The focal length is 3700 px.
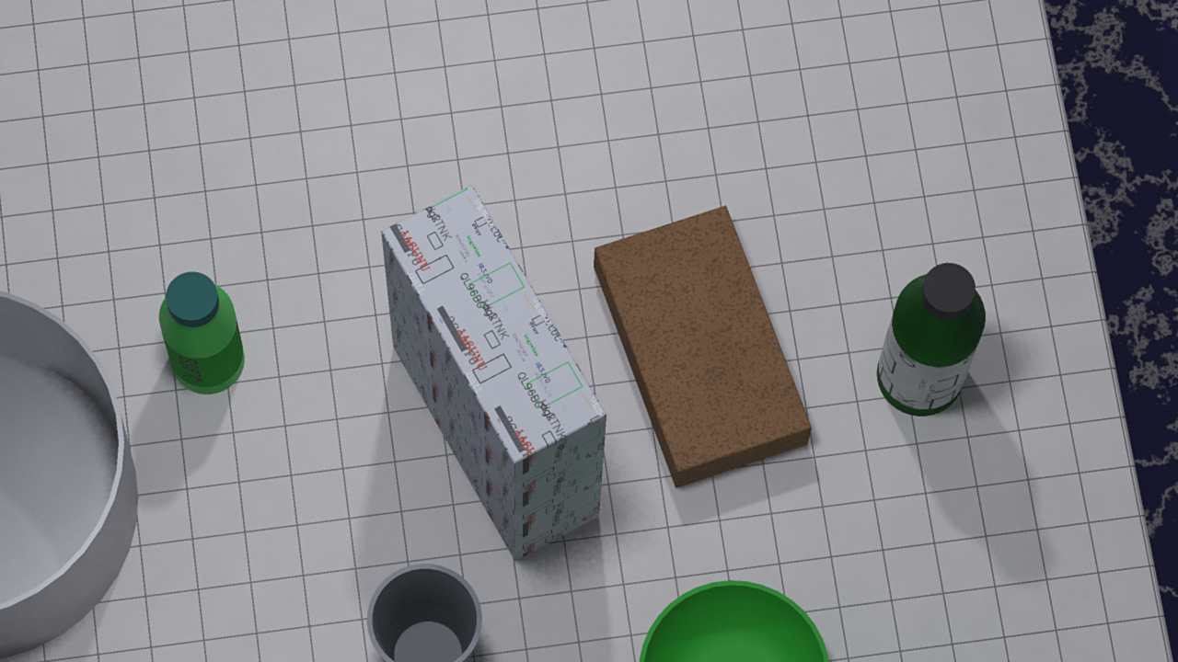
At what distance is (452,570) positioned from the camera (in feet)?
6.992

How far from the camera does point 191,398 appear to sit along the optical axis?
7.400 ft

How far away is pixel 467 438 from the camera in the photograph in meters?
2.153

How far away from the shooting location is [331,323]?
227.2 cm

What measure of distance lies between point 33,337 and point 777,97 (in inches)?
19.22

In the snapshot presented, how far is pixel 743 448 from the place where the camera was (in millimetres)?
2214

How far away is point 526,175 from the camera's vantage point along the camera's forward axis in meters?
2.305

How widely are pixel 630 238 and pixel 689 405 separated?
4.42 inches

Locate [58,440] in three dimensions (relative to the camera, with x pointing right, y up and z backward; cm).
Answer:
(-32.1, -6.7, -224.1)

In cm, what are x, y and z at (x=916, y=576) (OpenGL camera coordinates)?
(19.7, -14.8, -222.8)

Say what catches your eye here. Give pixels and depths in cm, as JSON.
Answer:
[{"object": "bottle", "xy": [202, 334], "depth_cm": 216.6}]

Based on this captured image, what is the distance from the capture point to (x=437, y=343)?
2.079m

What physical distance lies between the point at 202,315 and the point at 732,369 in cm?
32.3

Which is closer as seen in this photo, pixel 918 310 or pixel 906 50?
pixel 918 310

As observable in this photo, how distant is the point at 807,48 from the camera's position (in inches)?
91.97

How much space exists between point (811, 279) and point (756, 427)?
0.390 ft
